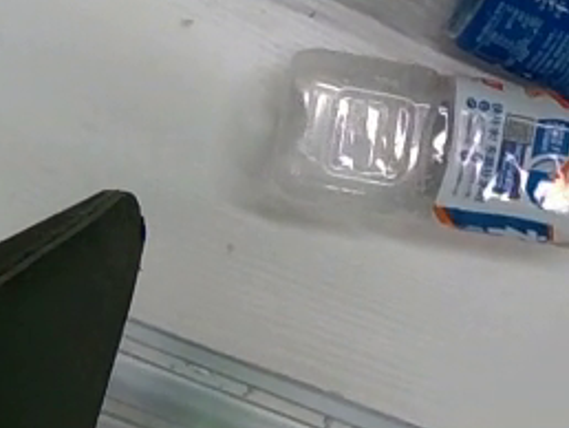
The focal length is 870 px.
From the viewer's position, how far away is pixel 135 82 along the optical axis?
400mm

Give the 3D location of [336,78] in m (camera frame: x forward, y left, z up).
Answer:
(0.348, -0.021, 0.055)

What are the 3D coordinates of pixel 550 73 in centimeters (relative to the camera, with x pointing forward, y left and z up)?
(35.5, -11.3, 5.9)

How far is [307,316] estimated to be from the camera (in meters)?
0.41

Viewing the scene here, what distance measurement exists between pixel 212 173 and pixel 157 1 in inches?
3.22

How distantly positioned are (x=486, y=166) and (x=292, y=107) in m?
0.08

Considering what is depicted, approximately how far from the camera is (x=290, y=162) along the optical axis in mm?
366

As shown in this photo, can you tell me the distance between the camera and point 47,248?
12.3cm

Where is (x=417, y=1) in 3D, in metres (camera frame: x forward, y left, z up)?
(0.384, -0.060, 0.097)

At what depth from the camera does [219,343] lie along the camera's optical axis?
1.369 ft

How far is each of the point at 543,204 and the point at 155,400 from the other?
0.20 meters

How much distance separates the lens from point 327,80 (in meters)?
0.35

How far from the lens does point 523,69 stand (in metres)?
0.36

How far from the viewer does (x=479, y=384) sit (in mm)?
421

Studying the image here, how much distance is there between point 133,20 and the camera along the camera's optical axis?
0.40 m

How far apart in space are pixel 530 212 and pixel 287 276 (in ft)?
0.40

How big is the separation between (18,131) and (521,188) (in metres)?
0.22

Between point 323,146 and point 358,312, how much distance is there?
9.7cm
